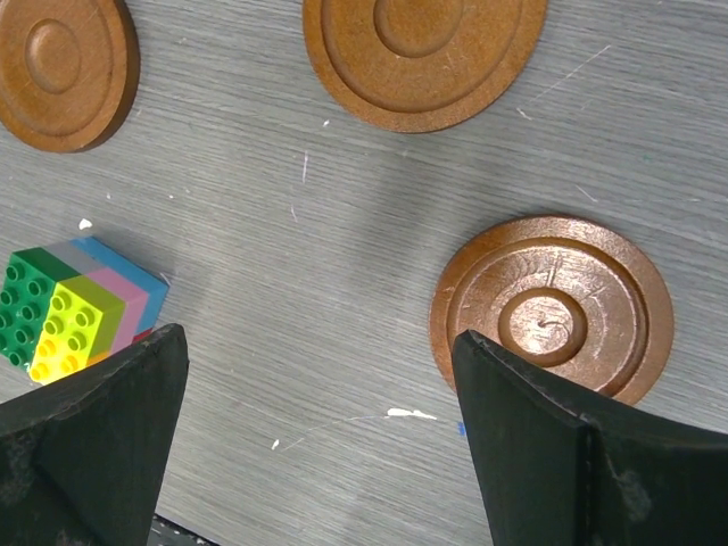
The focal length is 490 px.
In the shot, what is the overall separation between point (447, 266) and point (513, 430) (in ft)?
0.507

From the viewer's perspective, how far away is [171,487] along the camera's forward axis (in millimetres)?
332

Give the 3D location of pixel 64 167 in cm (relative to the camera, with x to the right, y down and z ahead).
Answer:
(-18.9, -6.6, 29.6)

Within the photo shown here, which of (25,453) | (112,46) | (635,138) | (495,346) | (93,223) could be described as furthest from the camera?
(93,223)

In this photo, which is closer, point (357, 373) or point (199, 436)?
point (357, 373)

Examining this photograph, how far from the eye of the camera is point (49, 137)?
0.922ft

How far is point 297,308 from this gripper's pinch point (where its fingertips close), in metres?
0.135

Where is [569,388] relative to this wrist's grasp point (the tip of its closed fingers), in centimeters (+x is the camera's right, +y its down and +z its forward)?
(5.4, 0.3, -5.0)

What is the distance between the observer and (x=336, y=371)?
0.285 meters

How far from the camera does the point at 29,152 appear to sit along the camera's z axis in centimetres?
29.9

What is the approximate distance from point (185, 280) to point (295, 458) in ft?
0.427

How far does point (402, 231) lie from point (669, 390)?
0.151 meters

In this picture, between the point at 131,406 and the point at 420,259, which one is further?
the point at 420,259

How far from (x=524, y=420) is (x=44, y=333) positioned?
0.258 m

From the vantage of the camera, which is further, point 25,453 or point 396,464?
point 396,464

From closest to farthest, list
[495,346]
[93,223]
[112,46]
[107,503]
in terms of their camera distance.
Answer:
[107,503] → [495,346] → [112,46] → [93,223]

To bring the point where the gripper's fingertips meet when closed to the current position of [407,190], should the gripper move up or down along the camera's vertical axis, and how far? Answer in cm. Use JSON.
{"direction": "up", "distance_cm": 6.2}

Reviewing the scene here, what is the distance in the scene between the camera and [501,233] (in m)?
0.241

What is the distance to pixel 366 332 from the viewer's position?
0.275m

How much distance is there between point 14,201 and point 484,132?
0.299m

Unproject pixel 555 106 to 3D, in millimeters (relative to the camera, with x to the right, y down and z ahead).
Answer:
(87, -76, 231)

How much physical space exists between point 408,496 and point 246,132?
0.230 metres

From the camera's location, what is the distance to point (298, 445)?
0.301m

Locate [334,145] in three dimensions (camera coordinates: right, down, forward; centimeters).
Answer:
(-1.6, -6.7, 25.7)

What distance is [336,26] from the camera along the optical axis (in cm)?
23.6

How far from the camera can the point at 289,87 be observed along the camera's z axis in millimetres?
255

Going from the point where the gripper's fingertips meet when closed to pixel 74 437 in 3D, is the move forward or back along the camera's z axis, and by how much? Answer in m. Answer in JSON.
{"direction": "back", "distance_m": 0.069}
